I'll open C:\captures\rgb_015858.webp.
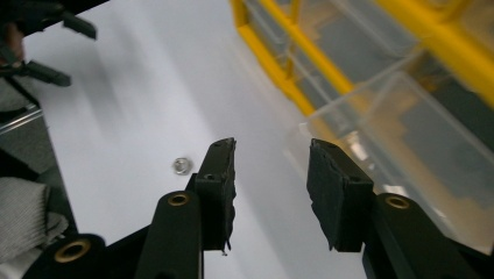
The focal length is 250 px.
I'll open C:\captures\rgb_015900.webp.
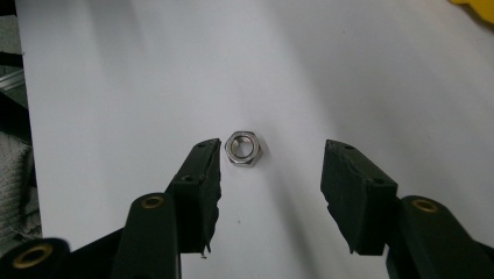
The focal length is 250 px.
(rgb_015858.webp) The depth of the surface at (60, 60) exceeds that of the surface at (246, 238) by 13.8 cm.
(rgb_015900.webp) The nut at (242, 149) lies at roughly 16.6 cm from the camera.
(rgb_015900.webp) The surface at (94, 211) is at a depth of 17.1 cm.
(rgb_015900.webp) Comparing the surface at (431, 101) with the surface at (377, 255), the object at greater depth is the surface at (431, 101).
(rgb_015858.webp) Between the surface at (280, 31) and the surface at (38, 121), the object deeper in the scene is the surface at (38, 121).
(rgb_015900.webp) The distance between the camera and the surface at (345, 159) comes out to 8.4 cm.
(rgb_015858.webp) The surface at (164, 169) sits 34.0 cm from the camera.
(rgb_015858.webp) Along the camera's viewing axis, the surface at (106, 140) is 36.6 cm out.
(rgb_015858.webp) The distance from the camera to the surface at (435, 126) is 14.2 cm.
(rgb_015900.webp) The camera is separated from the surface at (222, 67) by 19.1 cm.
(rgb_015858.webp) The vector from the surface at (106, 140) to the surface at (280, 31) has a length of 28.3 cm.
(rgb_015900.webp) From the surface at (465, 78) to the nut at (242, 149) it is 14.7 cm.
